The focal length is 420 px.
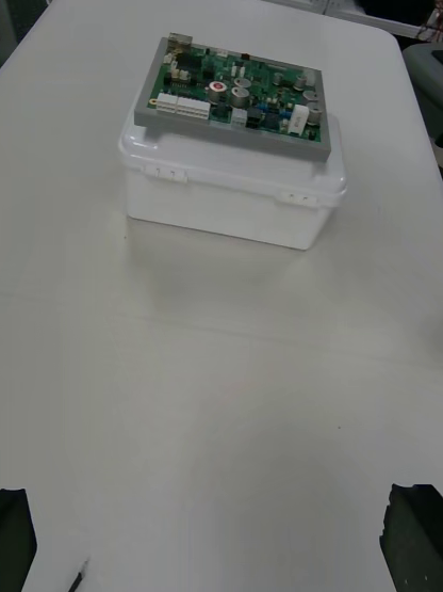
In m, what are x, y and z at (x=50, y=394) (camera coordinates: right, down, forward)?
(-0.159, 0.091, 0.383)

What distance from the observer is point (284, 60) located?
33.83 inches

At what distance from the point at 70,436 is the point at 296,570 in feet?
0.726

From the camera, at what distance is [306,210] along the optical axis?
0.471 metres

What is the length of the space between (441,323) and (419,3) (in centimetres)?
281.5

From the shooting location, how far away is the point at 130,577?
30.9cm

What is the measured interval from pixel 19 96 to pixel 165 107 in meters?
0.357

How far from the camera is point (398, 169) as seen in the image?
27.56 inches

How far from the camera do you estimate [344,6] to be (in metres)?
2.598

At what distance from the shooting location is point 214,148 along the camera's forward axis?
0.434 m

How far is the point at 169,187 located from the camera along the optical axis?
0.463m

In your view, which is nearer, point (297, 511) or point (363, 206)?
point (297, 511)

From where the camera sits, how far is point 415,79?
62.50 inches

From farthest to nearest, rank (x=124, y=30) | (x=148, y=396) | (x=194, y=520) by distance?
(x=124, y=30) > (x=148, y=396) > (x=194, y=520)

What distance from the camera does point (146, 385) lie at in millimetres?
404

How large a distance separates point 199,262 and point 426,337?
0.939 feet

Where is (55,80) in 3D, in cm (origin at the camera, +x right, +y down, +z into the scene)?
(-26.8, -34.8, 68.1)

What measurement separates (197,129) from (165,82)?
0.086m

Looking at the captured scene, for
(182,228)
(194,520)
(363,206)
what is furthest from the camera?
(363,206)

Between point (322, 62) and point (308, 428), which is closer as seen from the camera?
point (308, 428)

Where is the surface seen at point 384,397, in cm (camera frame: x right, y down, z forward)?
(17.4, 10.8, 44.1)

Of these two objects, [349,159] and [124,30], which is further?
[124,30]

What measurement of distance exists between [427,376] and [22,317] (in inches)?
17.40
